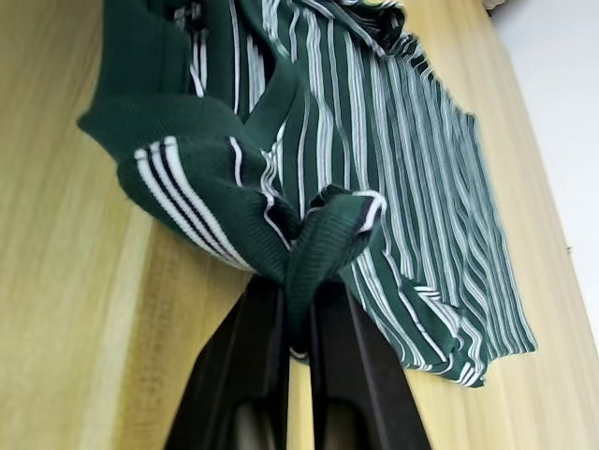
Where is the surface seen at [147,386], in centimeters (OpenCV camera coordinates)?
(-6.0, 5.8, 11.3)

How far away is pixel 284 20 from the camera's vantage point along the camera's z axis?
0.663ft

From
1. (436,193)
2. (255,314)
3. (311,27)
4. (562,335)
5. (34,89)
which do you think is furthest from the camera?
(562,335)

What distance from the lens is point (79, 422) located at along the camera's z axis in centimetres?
9.8

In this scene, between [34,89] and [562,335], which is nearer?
[34,89]

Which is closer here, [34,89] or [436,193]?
[34,89]

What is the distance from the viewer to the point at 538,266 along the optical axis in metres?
0.456

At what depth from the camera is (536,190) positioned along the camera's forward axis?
1.751ft

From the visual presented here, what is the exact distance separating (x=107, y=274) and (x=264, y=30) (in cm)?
16.6

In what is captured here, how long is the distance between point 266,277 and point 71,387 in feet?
0.279

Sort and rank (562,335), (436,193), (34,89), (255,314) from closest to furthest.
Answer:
(255,314) < (34,89) < (436,193) < (562,335)

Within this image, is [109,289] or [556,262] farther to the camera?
[556,262]

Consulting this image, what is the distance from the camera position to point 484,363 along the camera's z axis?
0.254m

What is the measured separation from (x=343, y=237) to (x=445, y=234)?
24.2cm

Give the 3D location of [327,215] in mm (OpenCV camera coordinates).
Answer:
(7, -6, 71)

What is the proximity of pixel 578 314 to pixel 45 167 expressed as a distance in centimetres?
74.0

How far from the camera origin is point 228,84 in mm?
150

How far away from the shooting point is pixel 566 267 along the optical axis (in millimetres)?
530

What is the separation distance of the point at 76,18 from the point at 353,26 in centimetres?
21.6

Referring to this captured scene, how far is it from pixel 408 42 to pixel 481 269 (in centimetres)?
27.0

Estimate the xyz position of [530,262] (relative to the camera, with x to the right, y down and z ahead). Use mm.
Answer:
(355, 33, 436)

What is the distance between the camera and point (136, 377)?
11.2 cm

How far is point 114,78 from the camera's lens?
4.51 inches
